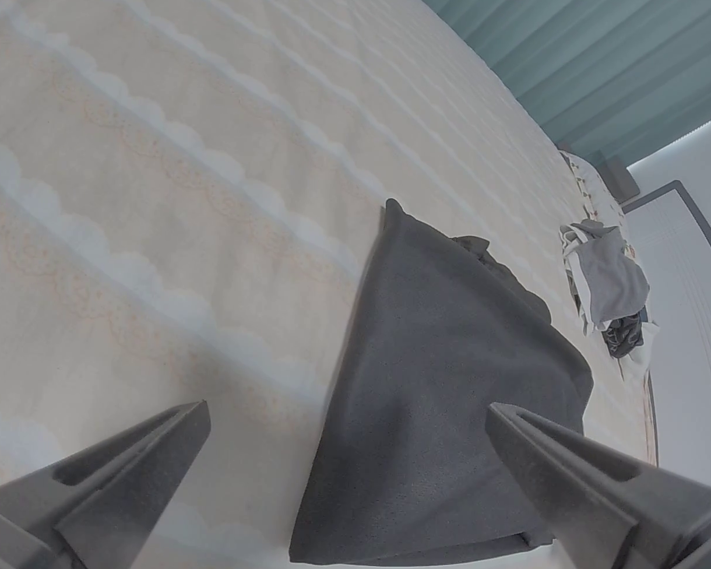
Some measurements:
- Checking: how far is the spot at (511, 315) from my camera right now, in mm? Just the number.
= 246
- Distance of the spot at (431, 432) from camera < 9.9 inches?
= yes
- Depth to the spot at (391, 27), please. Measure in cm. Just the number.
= 41.8
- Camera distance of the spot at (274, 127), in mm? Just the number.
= 182
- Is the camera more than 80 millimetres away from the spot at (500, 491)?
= yes
